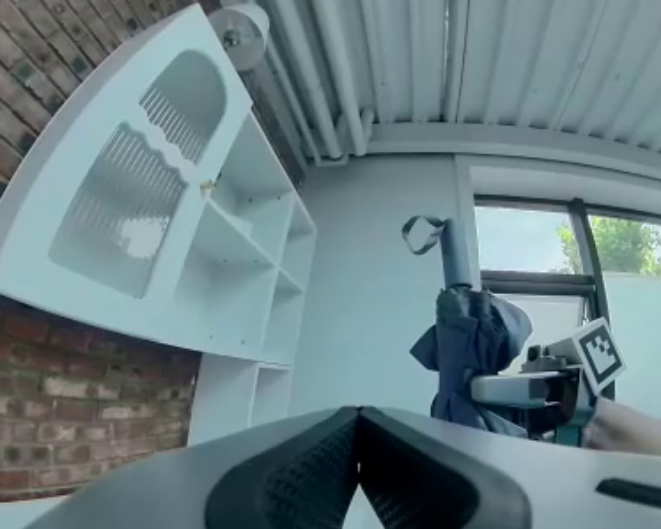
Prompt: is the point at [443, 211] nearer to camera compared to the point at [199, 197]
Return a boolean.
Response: false

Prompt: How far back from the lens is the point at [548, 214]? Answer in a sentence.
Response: Seen from the camera, the point at [548, 214] lies at a depth of 5.7 feet.

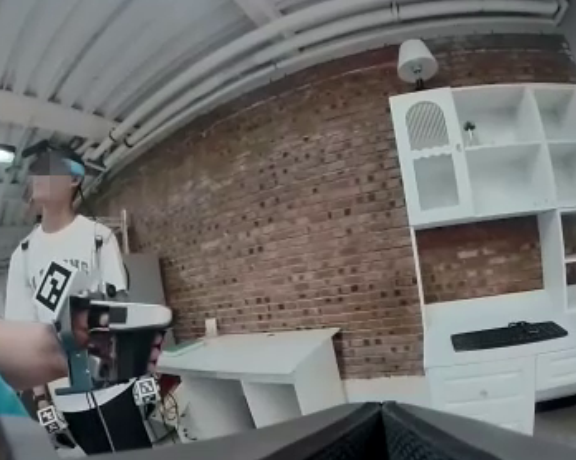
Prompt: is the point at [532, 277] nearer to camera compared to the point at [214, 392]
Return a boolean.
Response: true

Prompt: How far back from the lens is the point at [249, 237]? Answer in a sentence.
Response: Seen from the camera, the point at [249, 237] lies at a depth of 6.3 feet.

